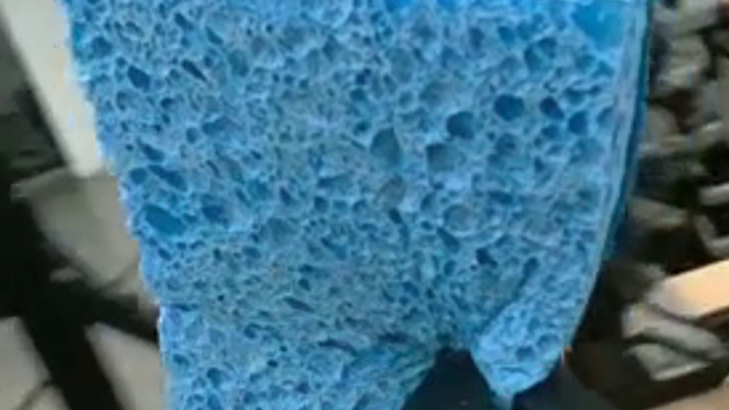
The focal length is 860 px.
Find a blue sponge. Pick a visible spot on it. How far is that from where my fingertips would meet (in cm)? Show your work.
Where the fingertips would meet: at (480, 380), depth ≈ 10.9 cm
Blue sponge: at (360, 73), depth ≈ 9.0 cm
Ahead = object depth − fingertip depth = 9.0 − 10.9 = -1.9 cm
Right of the fingertips ≈ -1.4 cm
Down from the fingertips ≈ -3.5 cm
Distance = √(ahead² + right² + down²) = √((-1.9)² + (-1.4)² + (-3.5)²) = 4.2 cm
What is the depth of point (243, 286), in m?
0.108
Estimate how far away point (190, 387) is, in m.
0.117
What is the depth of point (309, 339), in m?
0.108
